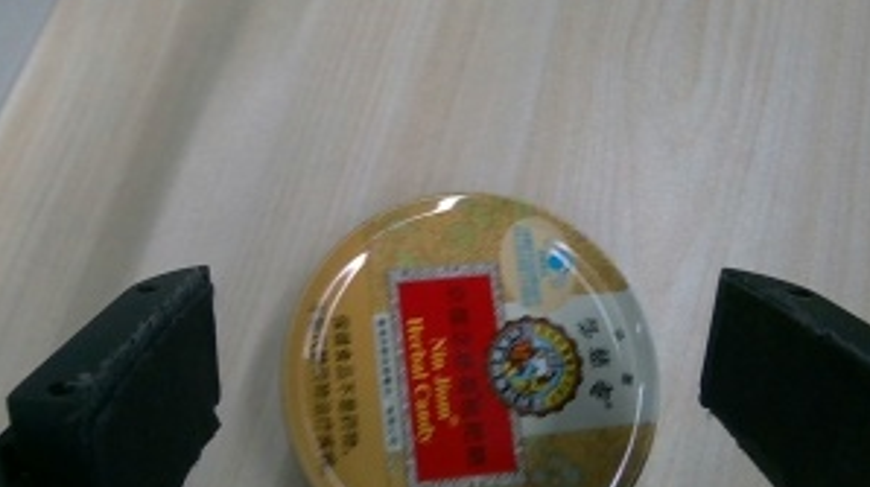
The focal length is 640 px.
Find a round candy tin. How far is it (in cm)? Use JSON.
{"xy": [471, 400], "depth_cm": 11.6}
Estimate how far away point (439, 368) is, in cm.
11.7
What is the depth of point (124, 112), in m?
0.15
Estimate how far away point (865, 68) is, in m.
0.17
